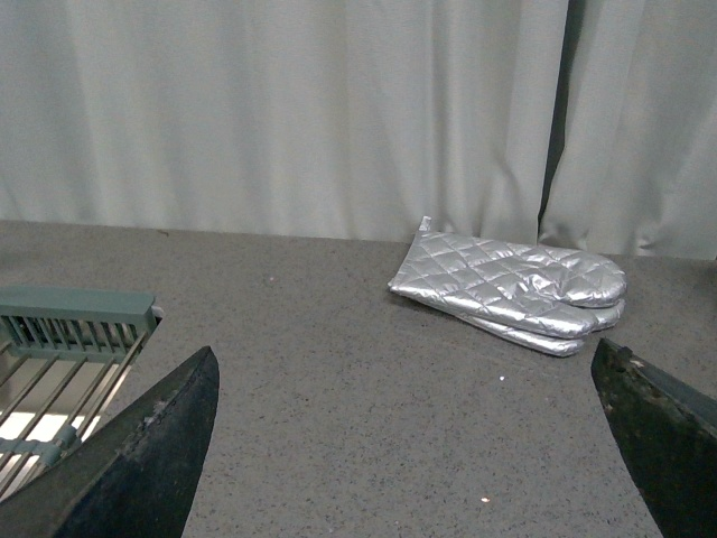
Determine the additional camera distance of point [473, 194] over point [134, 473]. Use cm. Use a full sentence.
Depth-wise, point [473, 194] exceeds point [134, 473] by 55.0 centimetres.
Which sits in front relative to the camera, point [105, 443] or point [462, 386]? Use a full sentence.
Looking at point [105, 443] and point [462, 386], what sits nearer the lens is point [105, 443].
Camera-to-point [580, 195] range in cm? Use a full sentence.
The picture puts point [580, 195] at a depth of 59.8 centimetres.
